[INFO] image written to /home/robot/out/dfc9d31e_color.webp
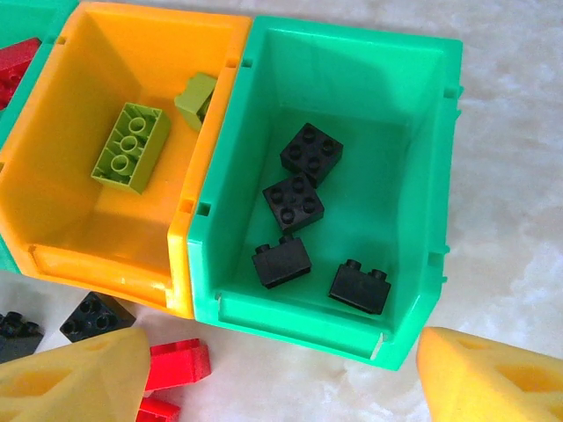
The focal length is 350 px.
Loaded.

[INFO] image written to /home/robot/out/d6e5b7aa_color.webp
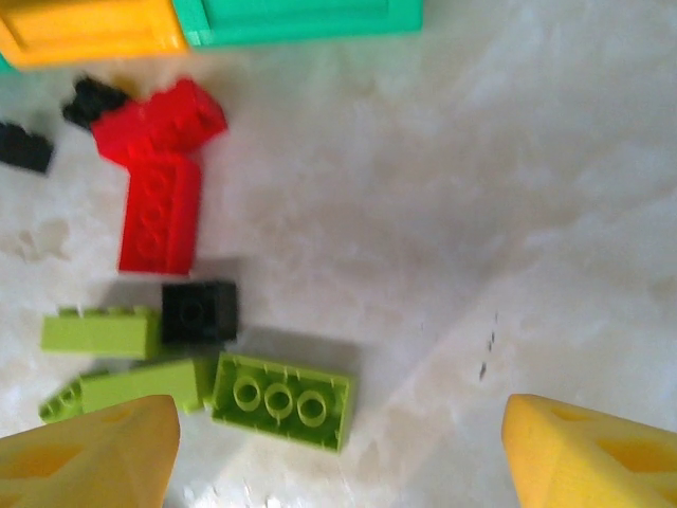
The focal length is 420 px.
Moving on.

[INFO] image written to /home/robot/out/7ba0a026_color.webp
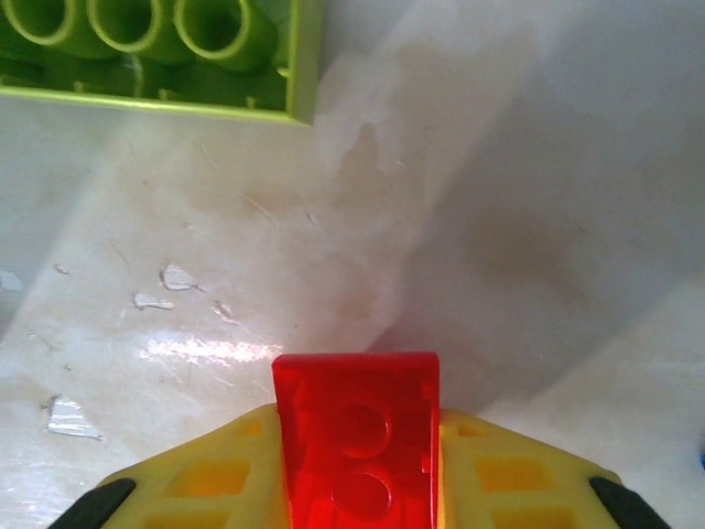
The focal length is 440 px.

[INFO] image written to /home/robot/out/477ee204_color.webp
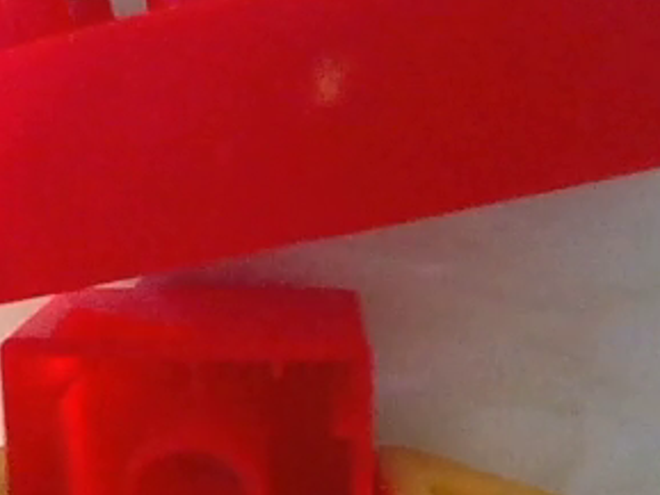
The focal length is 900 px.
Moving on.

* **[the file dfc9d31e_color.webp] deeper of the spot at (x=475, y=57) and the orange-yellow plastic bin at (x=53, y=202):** The spot at (x=475, y=57).
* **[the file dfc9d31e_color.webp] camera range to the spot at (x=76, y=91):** 9 inches.
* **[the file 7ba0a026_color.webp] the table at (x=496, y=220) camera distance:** 4 inches.
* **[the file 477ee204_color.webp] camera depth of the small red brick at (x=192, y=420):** 3 inches.
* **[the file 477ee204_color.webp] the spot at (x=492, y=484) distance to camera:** 3 inches.
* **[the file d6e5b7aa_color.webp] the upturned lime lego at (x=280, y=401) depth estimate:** 8 inches.
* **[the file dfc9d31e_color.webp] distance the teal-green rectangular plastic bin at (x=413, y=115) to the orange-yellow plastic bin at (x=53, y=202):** 10 inches.
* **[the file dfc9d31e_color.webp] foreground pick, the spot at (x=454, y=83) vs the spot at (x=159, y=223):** The spot at (x=454, y=83).
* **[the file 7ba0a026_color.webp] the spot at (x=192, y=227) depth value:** 4 inches.
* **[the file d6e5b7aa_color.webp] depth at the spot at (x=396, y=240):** 8 inches.
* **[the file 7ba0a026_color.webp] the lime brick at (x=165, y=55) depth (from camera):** 3 inches.
